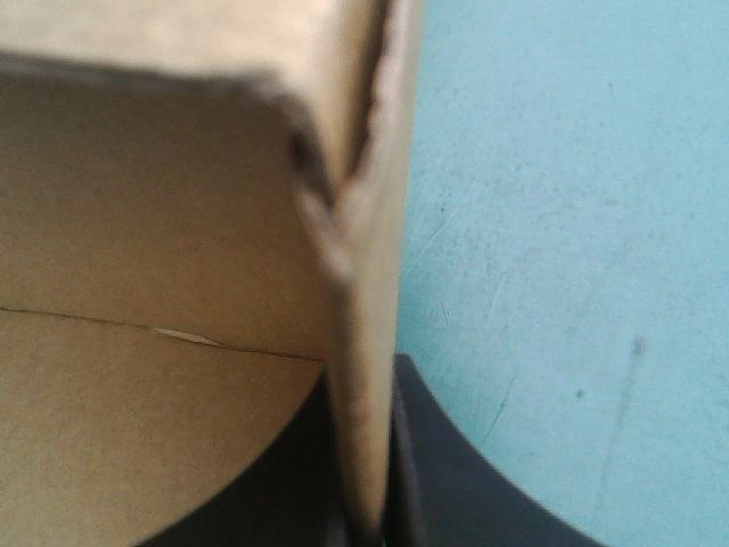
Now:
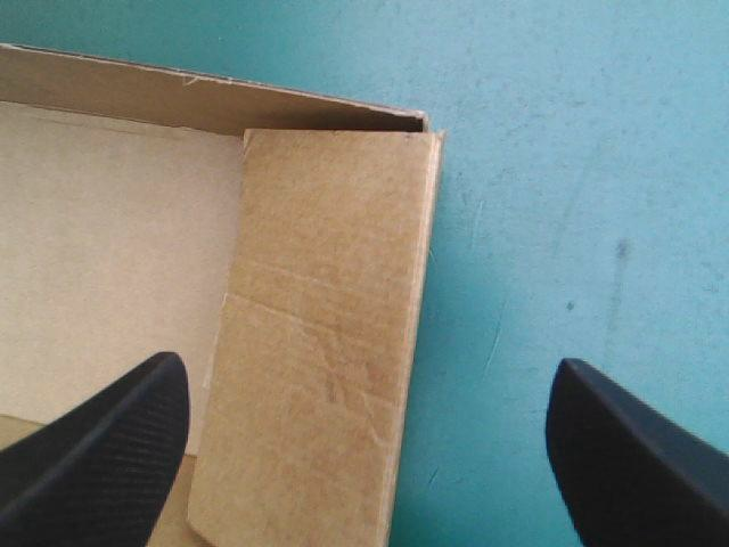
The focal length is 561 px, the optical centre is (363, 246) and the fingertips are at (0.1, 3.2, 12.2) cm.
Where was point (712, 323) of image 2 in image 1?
[721, 438]
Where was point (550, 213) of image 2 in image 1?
[571, 299]
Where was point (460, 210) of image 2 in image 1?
[483, 279]
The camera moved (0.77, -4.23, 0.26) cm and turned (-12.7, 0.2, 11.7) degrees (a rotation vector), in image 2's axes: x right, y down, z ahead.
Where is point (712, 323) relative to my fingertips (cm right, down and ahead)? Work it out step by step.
In image 1: (721, 438)
Lens distortion: small
With the camera's turn undone = (721, 438) rotated by (12.7, -0.2, -11.7) degrees = (724, 235)
Shift in y = 235 - 323 = -88 px
Pixels from centre = 235 - 246 = -11 px
Depth = (focal length * move down - pixels from centre * move ahead) / shift = (561 * (-4.23) - (-11) * 0.26) / (-88) = (-2373.03 - (-2.86)) / (-88) = -2370.17 / (-88) = 26.9 cm
Right of the camera ~ 16.5 cm
Down from the camera ~ 3.6 cm
Offset = (right, down, depth) - fingertips = (16.5, 3.6, 26.9) - (0.1, 3.2, 12.2) = (16.4, 0.4, 14.7) cm
Would the fingertips close on that exact spot? no
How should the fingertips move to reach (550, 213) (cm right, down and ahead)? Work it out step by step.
In image 1: (571, 299)
Lens distortion: small
With the camera's turn undone = (571, 299) rotated by (12.7, -0.2, -11.7) degrees = (565, 131)
Shift in y = 131 - 213 = -82 px
Pixels from centre = 131 - 246 = -115 px
Depth = (focal length * move down - pixels from centre * move ahead) / shift = (561 * (-4.23) - (-115) * 0.26) / (-82) = (-2373.03 - (-29.9)) / (-82) = -2343.13 / (-82) = 28.6 cm
Right of the camera = (x - centre x) * depth / focal length = (550 - 363) * 28.6 / 561 = 9.5 cm
Down from the camera = (y - centre y) * depth / focal length = (213 - 246) * 28.6 / 561 = -1.7 cm
Offset = (right, down, depth) - fingertips = (9.5, -1.7, 28.6) - (0.1, 3.2, 12.2) = (9.4, -4.9, 16.4) cm
Would the fingertips close on that exact spot? no
